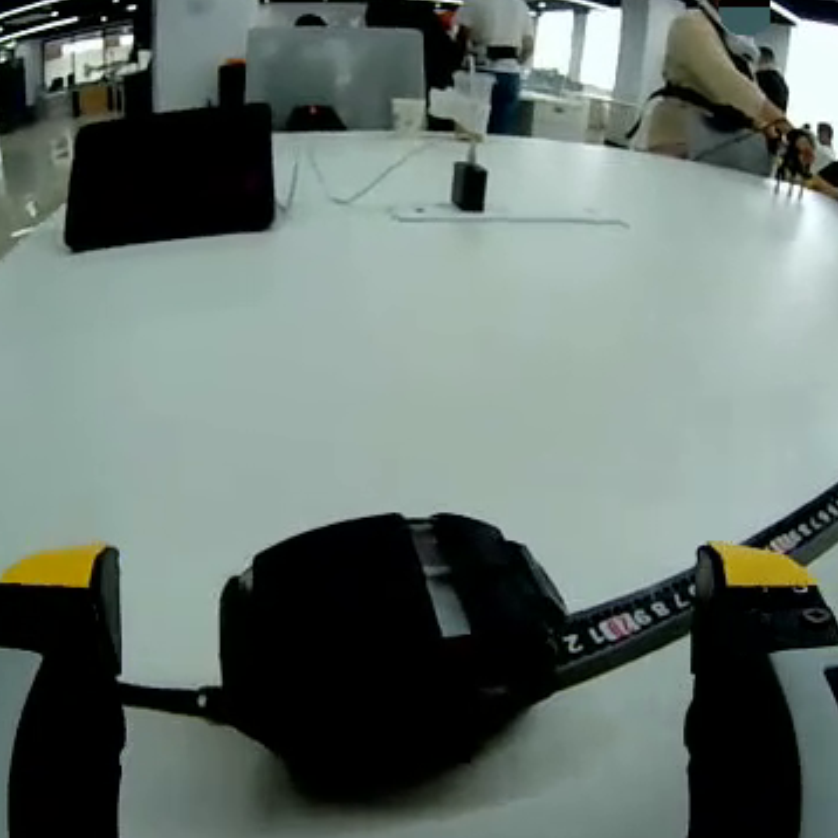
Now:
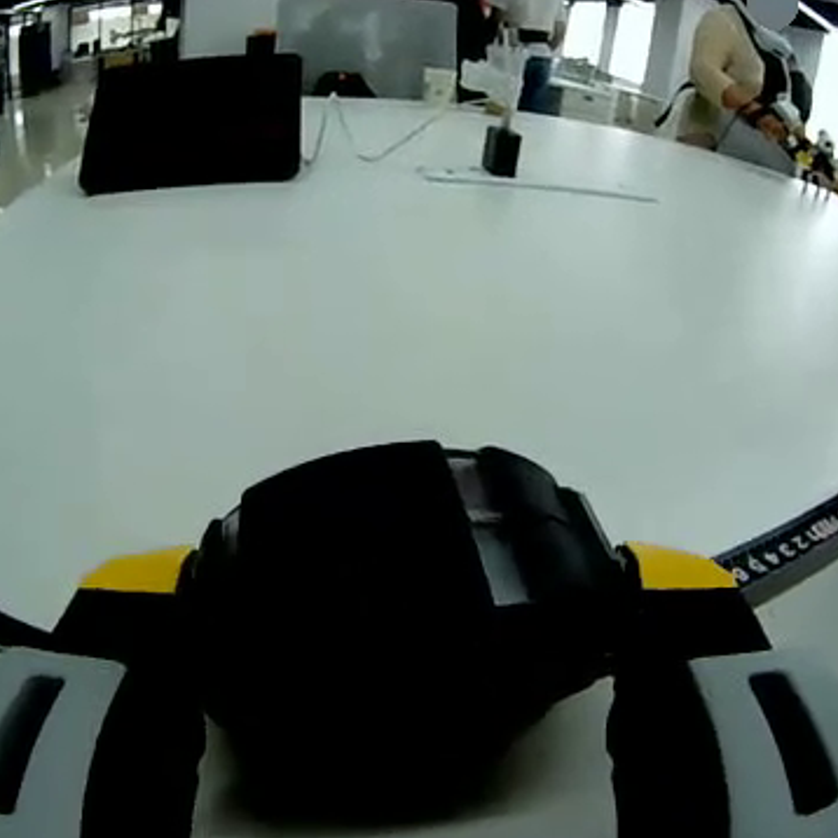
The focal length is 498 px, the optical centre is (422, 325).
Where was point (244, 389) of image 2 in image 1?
[239, 448]
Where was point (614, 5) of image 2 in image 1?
[581, 13]
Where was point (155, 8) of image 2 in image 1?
[127, 39]
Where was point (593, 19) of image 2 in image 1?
[561, 28]
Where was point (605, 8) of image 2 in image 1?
[572, 16]
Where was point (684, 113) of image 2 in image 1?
[655, 122]
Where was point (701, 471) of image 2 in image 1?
[664, 498]
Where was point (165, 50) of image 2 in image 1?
[138, 83]
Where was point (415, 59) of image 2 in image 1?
[384, 87]
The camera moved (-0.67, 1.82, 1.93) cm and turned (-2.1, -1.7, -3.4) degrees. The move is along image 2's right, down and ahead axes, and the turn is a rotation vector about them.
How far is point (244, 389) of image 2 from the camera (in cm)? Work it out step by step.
Match in image 1: (239, 448)
Lens distortion: too large to triangulate
Depth ≈ 21.4 cm
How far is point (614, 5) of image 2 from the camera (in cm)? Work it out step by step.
Match in image 1: (581, 13)
Lens distortion: too large to triangulate
Depth ≈ 486.2 cm
